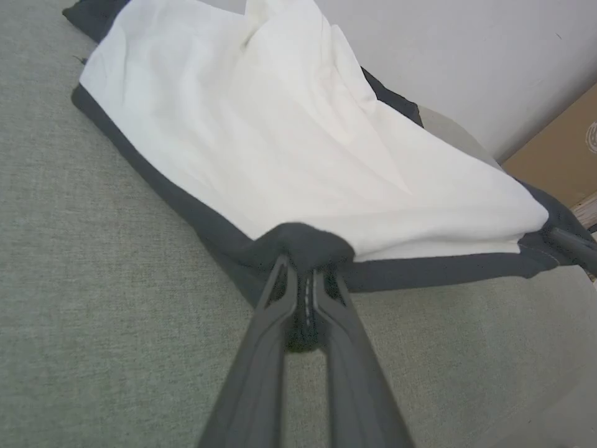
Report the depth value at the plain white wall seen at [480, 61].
25.5 inches
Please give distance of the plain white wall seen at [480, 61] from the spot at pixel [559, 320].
23.7 inches
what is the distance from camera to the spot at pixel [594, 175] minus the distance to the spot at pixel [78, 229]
22.4 inches
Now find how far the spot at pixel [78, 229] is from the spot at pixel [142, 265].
1.4 inches
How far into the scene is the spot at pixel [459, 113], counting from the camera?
30.0 inches
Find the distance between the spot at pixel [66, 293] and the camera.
5.6 inches
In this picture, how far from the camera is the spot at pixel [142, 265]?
6.3 inches
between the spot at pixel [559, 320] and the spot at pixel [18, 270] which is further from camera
the spot at pixel [559, 320]
